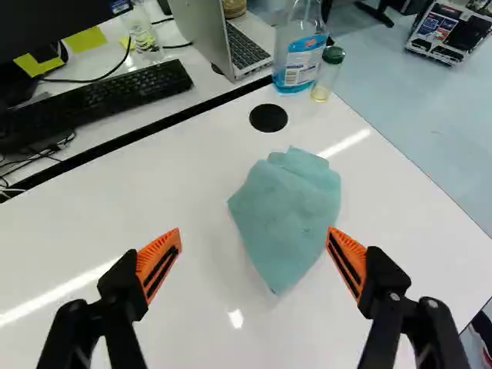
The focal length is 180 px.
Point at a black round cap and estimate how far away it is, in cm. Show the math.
Position in the image: (268, 117)
Edge pixels: (249, 118), (287, 118)
Apparent size = 287 − 249 = 38 px
Physical size ≈ 9.0 cm
Depth = focal length × physical size ÷ apparent size = 180 × 9.0 ÷ 38 = 42.6 cm
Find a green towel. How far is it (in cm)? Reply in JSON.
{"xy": [286, 208], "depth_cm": 27.8}
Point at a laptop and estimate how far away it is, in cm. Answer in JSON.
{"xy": [224, 39], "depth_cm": 37.7}
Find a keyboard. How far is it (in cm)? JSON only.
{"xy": [96, 101], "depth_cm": 40.6}
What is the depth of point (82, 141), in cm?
39.9
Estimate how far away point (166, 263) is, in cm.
15.3
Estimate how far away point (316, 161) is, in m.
0.354
